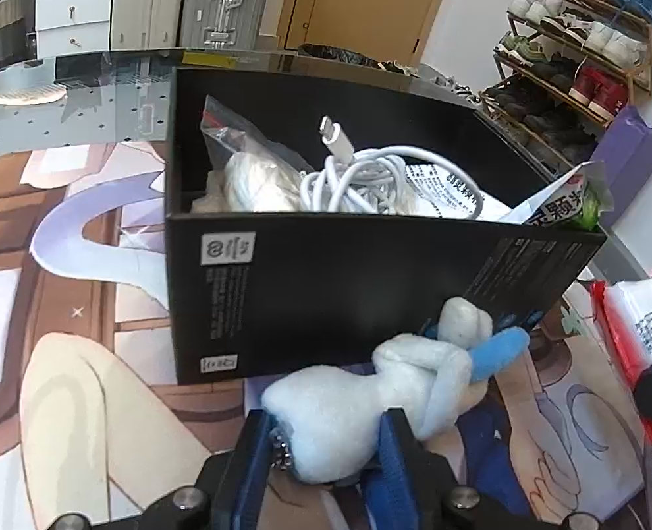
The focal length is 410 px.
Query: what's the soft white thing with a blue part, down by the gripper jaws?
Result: a plush toy
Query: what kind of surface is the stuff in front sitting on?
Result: It's on a tabletop covered by a mat with a colorful cartoon-style print.
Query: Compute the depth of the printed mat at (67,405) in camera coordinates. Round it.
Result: 12 centimeters.
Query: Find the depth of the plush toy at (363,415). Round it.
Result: 11 centimeters.
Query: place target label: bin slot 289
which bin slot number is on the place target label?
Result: slot 289
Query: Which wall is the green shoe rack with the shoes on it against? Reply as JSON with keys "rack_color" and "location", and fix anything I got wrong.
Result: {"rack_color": "brown, not green", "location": "white wall at the upper right"}
